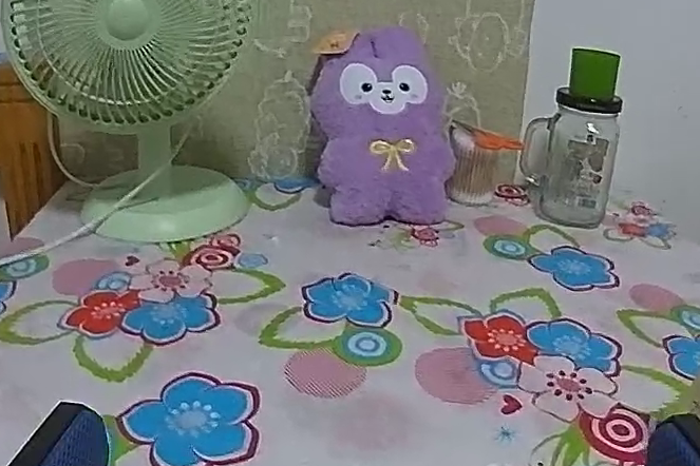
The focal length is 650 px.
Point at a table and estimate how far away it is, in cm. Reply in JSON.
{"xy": [366, 319], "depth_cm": 47.8}
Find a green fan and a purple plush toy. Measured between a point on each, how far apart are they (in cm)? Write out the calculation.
Green fan: pixel (134, 56), depth ≈ 47.8 cm
Purple plush toy: pixel (382, 130), depth ≈ 63.7 cm
Difference in the image plane ≈ 20.2 cm
Depth difference = 63.7 − 47.8 = 15.9 cm
Distance = √(difference in the image plane² + depth difference²) = √(20.2² + 15.9²) = 25.7 cm
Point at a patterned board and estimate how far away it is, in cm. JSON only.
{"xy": [472, 14], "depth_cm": 72.3}
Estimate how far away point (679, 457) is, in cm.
9.4
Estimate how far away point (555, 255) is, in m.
0.608
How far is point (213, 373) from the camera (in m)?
0.405
